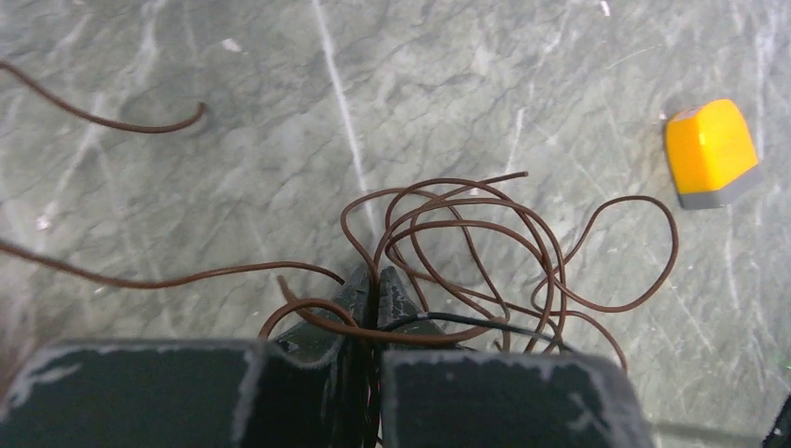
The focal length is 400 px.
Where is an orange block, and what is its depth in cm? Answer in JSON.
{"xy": [711, 149], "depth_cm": 20.6}
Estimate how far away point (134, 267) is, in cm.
12.4
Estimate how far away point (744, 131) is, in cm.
21.7
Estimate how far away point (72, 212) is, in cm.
11.8
